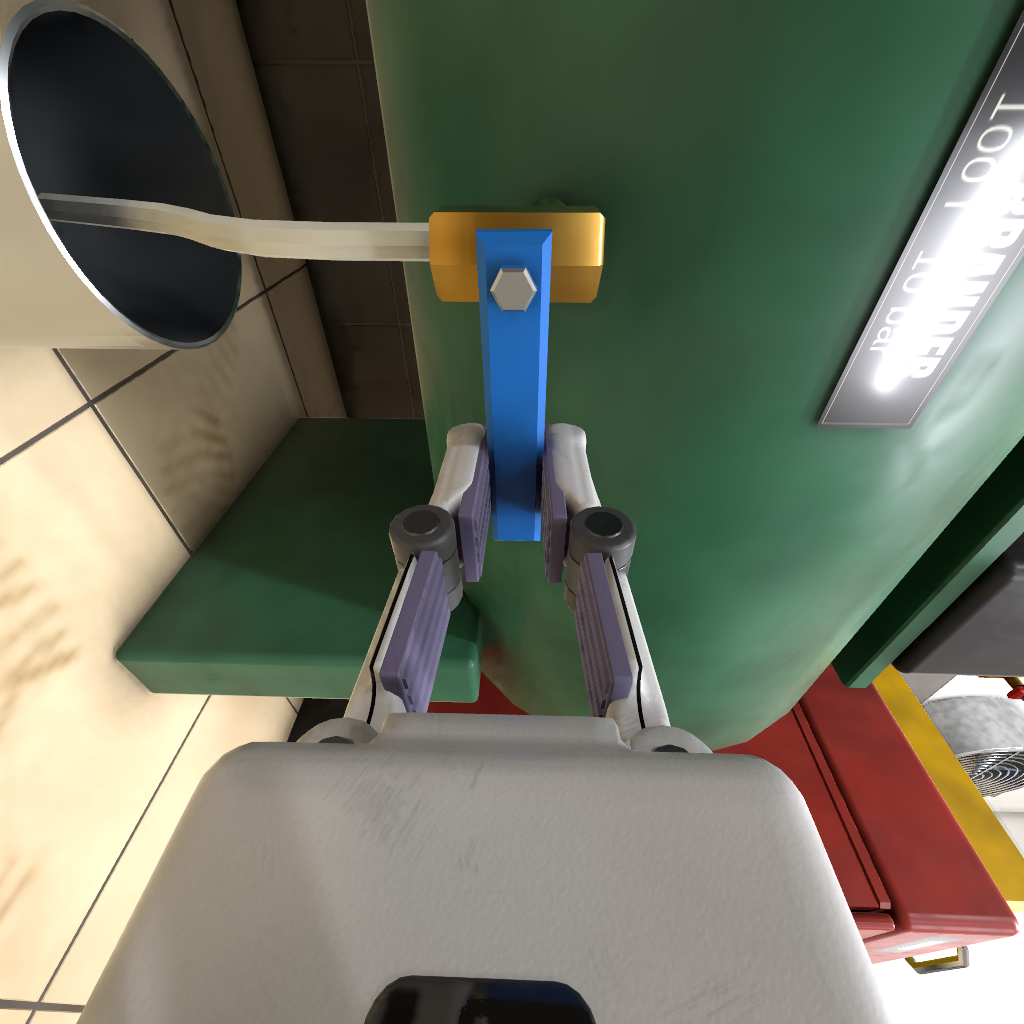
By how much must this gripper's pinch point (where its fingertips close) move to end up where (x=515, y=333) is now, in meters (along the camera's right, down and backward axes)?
(0.000, -0.033, 0.030)

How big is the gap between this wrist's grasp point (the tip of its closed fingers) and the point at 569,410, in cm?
7.7

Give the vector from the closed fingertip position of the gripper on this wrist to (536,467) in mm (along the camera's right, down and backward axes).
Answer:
(6, -4, 5)

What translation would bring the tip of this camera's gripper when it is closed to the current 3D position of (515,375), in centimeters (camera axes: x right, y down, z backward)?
(0.0, -2.6, 2.3)

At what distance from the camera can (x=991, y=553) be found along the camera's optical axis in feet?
1.008

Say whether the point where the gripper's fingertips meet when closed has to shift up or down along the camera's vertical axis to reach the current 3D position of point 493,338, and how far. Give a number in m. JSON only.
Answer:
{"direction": "up", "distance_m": 0.033}

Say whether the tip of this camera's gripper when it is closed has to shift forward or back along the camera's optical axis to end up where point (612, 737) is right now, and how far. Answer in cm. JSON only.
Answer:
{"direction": "back", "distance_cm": 7.7}

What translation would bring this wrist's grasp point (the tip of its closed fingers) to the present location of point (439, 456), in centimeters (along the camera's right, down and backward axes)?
(-5.1, -3.0, -17.8)

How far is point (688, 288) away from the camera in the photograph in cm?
15.2

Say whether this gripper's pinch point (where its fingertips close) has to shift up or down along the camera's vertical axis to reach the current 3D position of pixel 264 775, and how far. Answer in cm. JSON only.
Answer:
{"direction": "down", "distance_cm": 3.8}

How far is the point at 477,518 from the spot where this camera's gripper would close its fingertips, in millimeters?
30

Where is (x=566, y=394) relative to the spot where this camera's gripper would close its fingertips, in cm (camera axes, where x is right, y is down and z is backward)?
(2.2, -4.2, -6.0)

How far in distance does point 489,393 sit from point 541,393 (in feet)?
0.044

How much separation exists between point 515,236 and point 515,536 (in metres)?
0.085

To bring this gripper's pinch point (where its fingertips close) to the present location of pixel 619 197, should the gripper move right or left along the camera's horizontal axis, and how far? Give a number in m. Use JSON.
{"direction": "right", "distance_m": 0.033}

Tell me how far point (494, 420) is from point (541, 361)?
0.066ft

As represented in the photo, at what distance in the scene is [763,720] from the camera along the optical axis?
14.07 inches

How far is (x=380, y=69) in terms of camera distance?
0.197 metres

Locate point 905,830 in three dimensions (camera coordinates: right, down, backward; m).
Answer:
(0.434, 0.351, -0.499)

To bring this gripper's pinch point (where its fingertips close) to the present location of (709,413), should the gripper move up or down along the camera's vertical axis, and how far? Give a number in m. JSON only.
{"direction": "up", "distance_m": 0.030}
